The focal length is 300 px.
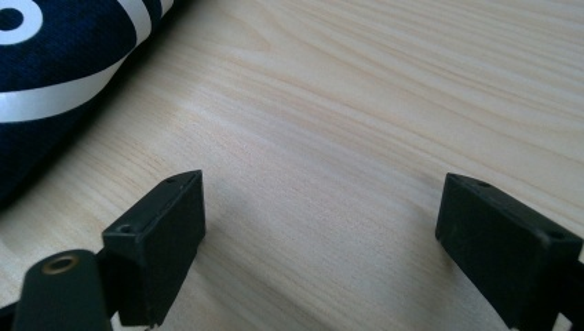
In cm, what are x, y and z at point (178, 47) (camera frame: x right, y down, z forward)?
(-5.7, -5.9, 15.0)

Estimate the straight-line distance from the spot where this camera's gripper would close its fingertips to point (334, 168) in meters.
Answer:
0.011

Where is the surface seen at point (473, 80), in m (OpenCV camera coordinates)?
(0.085, -0.039, 0.138)

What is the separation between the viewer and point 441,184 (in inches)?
4.51

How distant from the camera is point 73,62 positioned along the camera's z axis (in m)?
0.111

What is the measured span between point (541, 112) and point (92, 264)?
169 millimetres

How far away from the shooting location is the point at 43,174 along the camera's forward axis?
0.387 feet

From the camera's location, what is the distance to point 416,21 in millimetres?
157

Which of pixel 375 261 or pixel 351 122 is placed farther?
pixel 351 122

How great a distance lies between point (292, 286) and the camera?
0.322 ft

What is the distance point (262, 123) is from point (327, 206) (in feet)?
0.148

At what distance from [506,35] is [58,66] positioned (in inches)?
7.94

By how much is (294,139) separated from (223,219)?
4.2 centimetres

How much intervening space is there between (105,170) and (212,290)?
0.065 metres

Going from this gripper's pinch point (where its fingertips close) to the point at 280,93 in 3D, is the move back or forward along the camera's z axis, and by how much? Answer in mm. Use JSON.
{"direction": "forward", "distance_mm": 23}

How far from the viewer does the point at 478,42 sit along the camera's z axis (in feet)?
0.492

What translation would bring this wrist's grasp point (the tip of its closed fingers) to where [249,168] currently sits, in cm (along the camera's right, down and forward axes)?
(-2.5, -0.5, 0.6)

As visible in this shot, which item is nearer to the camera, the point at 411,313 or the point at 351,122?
the point at 411,313

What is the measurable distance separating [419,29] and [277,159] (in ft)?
0.345

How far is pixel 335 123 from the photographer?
0.128 metres

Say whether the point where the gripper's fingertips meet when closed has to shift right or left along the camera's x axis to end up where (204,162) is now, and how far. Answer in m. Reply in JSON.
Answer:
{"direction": "left", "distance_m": 0.044}

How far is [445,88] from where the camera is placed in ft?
0.447

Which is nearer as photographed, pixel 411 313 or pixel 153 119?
pixel 411 313

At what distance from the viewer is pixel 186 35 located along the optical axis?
0.154 m

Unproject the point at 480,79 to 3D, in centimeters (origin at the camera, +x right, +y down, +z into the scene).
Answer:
(8.8, -4.0, 13.9)
